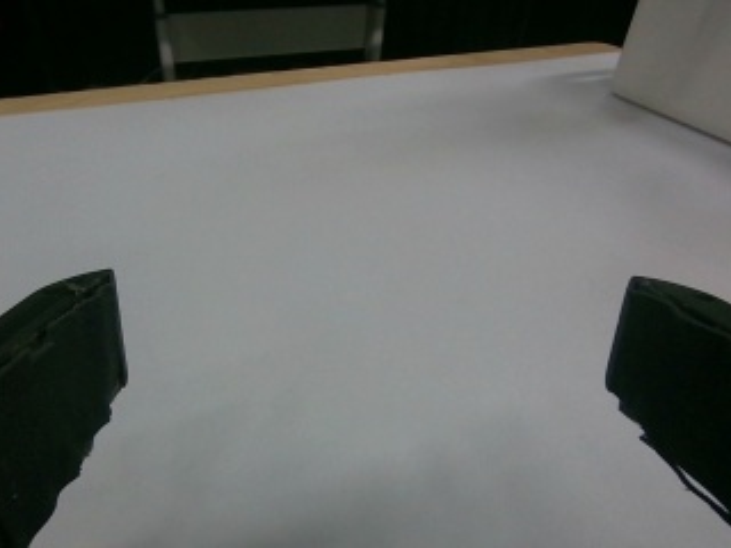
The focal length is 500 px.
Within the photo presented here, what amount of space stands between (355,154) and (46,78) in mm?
1450

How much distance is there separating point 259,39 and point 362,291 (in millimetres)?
1653

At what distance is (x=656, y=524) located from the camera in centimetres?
16.2

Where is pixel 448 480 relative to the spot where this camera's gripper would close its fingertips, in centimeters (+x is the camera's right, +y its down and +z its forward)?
(2.8, 6.0, 5.0)

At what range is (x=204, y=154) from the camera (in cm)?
31.7

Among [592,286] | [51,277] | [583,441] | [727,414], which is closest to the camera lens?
[727,414]

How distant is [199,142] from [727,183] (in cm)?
35.4

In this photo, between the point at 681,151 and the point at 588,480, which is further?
the point at 681,151

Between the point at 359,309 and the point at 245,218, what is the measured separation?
9.0 centimetres

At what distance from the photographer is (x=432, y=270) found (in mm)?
247

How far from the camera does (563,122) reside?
1.352 ft

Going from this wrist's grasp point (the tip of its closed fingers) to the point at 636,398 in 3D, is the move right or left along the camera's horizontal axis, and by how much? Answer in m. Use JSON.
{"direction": "right", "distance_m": 0.047}

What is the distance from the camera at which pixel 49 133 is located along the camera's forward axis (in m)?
0.321

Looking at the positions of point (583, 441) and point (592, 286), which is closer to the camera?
point (583, 441)

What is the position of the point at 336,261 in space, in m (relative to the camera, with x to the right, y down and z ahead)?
(-0.015, -0.006, 0.244)

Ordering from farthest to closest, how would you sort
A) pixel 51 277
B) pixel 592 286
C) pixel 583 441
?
pixel 592 286, pixel 51 277, pixel 583 441

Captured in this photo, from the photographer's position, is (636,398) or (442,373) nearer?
(636,398)

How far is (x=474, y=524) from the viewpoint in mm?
154

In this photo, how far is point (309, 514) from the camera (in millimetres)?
149

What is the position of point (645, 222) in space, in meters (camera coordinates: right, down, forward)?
(0.161, -0.030, 0.302)

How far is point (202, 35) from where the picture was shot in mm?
1544

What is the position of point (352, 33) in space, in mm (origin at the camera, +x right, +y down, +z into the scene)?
(-48, -867, 1783)

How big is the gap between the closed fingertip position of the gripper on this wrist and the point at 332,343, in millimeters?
92

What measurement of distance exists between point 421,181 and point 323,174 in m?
0.061

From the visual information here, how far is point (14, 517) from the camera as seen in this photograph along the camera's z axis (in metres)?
0.058

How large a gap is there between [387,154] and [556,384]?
0.646 feet

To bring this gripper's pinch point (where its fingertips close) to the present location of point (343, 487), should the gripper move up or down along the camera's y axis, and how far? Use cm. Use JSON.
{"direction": "down", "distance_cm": 6.0}
